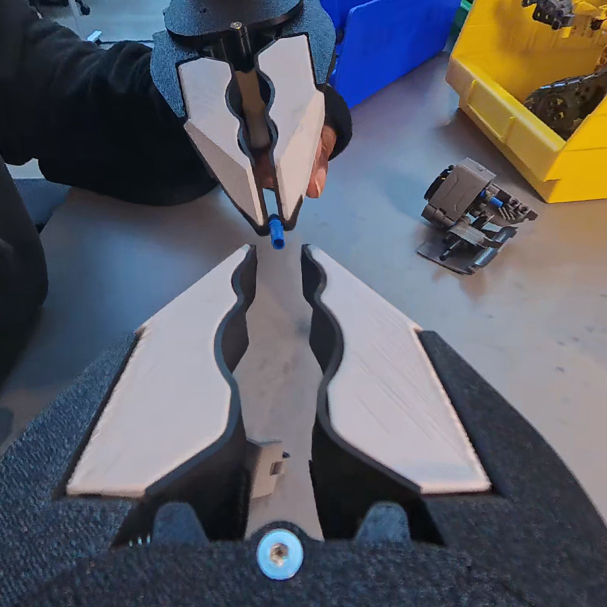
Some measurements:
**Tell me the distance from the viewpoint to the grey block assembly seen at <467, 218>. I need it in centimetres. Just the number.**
30.1

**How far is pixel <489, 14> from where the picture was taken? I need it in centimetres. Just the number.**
39.4

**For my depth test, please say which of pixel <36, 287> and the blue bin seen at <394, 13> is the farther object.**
blue bin seen at <394, 13>

